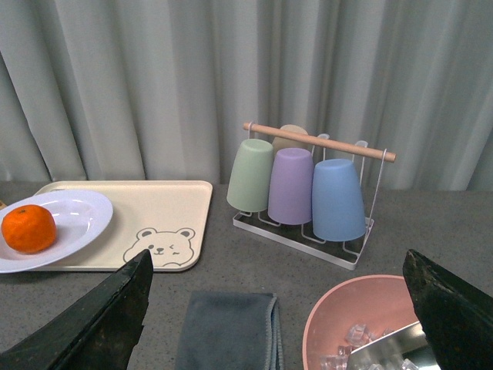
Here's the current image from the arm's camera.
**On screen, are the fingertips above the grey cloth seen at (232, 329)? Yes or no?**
yes

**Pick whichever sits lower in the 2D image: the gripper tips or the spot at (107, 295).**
the spot at (107, 295)

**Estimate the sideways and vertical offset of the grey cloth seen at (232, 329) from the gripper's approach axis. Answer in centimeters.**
left 2.6 centimeters and down 26.9 centimeters

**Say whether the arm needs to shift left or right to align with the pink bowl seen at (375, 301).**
right

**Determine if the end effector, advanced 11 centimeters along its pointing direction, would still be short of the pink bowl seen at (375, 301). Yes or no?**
yes

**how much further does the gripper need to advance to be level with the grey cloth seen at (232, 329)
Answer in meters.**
0.163 meters

